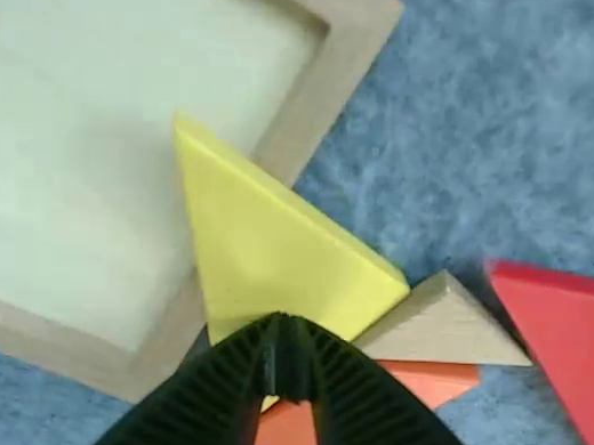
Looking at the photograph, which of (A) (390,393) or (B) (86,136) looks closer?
(A) (390,393)

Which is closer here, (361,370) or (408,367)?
(361,370)

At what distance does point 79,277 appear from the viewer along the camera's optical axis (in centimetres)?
13.0

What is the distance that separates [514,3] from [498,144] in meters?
0.03

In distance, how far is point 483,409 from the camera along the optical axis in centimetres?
14.4

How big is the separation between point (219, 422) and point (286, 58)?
6.9 centimetres

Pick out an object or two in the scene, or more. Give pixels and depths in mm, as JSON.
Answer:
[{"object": "plain wood triangle", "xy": [444, 326], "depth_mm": 121}, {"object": "red triangle", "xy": [593, 356], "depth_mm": 122}, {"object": "yellow triangle", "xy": [274, 253], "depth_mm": 111}]

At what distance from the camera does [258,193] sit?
0.10 m

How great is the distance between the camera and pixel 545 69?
0.10m

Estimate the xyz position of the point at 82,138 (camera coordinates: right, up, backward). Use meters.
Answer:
(-0.046, 0.018, -0.114)

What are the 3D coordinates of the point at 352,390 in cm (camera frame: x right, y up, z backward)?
(1.0, -3.1, -9.3)

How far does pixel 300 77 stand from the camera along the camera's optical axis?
0.10 meters

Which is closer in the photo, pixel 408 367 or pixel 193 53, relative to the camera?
pixel 193 53

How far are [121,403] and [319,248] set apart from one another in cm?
8.5

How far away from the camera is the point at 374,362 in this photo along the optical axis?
99 mm

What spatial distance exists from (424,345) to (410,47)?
6.9cm

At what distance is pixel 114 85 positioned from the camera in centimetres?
10.9

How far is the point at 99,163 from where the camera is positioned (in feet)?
0.38
